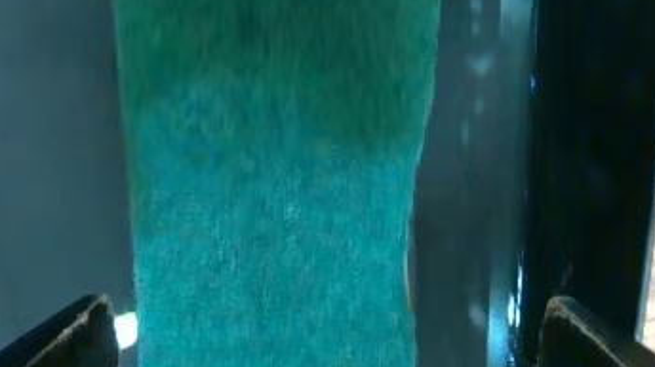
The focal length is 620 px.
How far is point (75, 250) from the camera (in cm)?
14.4
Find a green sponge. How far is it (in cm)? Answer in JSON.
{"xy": [278, 37], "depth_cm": 10.5}
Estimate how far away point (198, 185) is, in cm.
11.1
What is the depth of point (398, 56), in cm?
10.8
